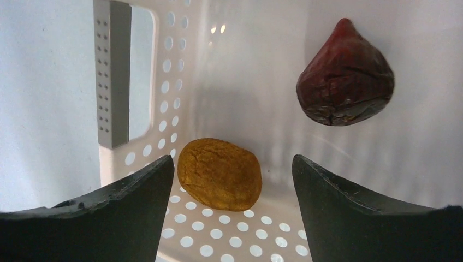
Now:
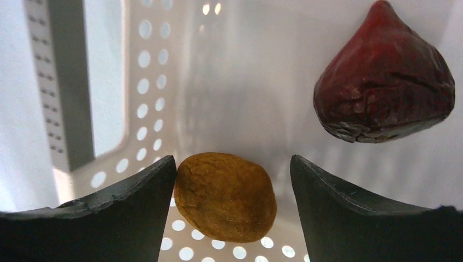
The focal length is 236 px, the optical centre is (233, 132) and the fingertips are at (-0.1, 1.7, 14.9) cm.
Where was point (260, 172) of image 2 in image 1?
[252, 159]
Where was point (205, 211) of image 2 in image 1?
[209, 190]
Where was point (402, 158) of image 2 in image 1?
[374, 141]
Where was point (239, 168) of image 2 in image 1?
[238, 157]
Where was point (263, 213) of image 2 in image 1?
[254, 192]
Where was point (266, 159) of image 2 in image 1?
[258, 148]
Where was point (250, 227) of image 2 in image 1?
[244, 205]
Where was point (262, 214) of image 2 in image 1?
[254, 193]
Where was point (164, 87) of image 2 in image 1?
[180, 89]
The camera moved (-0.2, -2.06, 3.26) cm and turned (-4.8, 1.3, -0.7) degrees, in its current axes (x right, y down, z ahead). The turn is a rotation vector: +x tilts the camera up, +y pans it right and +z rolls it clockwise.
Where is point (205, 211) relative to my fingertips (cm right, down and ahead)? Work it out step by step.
Same point in image 1: (209, 190)
Lens distortion: small
Corrected for the turn = (209, 190) rotated by (4.8, -1.3, 0.7) degrees = (203, 169)
Parallax in y = 169 - 211 = -42 px
Pixels from centre = 169 - 132 = 37 px
Depth = (focal length * move down - pixels from centre * move ahead) / parallax = (236 * (-2.06) - 37 * 3.26) / (-42) = (-486.16 - 120.62) / (-42) = -606.78 / (-42) = 14.4 cm
Right of the camera = (x - centre x) * depth / focal length = (205 - 233) * 14.4 / 236 = -1.7 cm
Down from the camera = (y - centre y) * depth / focal length = (211 - 132) * 14.4 / 236 = 4.8 cm
Offset = (right, down, depth) - fingertips = (-1.7, 4.8, 14.4) - (-0.1, 1.7, 14.9) = (-1.6, 3.1, -0.5) cm
Is that point where the fingertips would close? maybe
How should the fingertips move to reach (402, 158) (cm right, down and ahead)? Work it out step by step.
Same point in image 1: (374, 141)
Lens distortion: small
Corrected for the turn = (374, 141) rotated by (4.8, -1.3, 0.7) degrees = (367, 123)
Parallax in x = 367 - 402 = -35 px
Pixels from centre = 367 - 233 = 134 px
Depth = (focal length * move right - pixels from centre * move ahead) / parallax = (236 * (-0.2) - 134 * 3.26) / (-35) = (-47.2 - 436.84) / (-35) = -484.04 / (-35) = 13.8 cm
Right of the camera = (x - centre x) * depth / focal length = (402 - 233) * 13.8 / 236 = 9.9 cm
Down from the camera = (y - centre y) * depth / focal length = (158 - 132) * 13.8 / 236 = 1.5 cm
Offset = (right, down, depth) - fingertips = (9.9, 1.5, 13.8) - (-0.1, 1.7, 14.9) = (10.0, -0.2, -1.1) cm
Is that point where the fingertips would close? no
